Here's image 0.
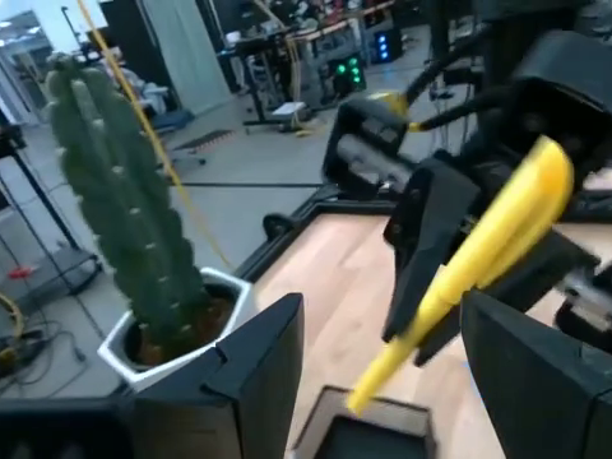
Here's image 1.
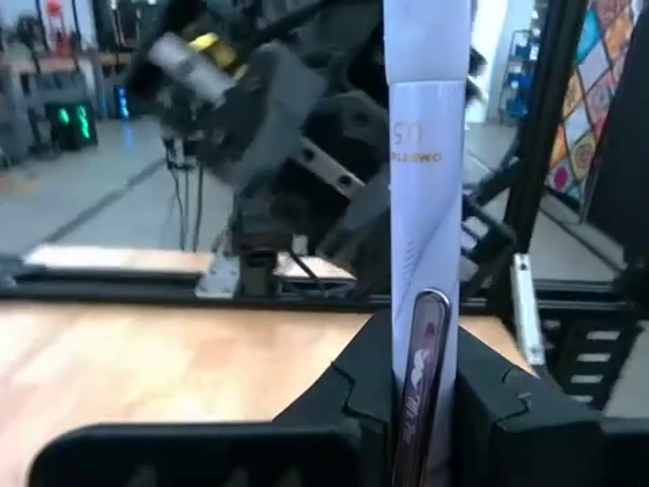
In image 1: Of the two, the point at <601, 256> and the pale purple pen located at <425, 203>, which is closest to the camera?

It's the pale purple pen located at <425, 203>.

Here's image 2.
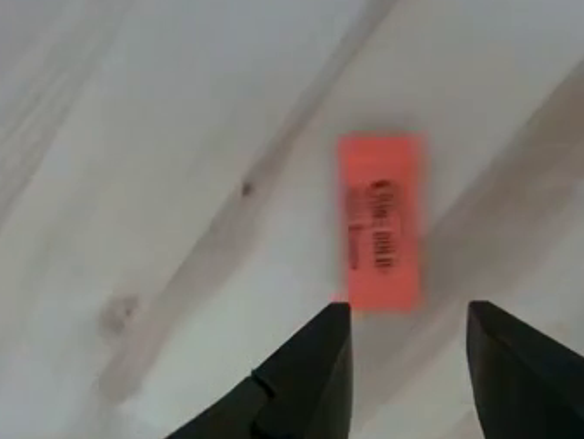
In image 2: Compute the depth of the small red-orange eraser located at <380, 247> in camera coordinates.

Around 0.5 ft.

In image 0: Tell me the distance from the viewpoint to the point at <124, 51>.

17.5 ft.

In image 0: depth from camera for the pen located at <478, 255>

Maybe 0.5 ft.

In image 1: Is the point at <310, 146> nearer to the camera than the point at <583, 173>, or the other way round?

That's the point at <310, 146>.

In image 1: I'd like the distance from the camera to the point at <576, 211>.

12.0 ft or so.

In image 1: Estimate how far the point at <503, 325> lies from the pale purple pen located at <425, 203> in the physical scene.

roughly 2.0 ft

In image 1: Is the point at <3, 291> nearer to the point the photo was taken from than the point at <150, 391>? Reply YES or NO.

NO.

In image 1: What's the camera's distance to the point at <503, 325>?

The point at <503, 325> sits about 2.0 ft away.

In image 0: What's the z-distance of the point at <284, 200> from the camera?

The camera is 10.1 ft from the point at <284, 200>.

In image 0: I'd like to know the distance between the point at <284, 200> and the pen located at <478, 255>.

Around 9.7 ft.

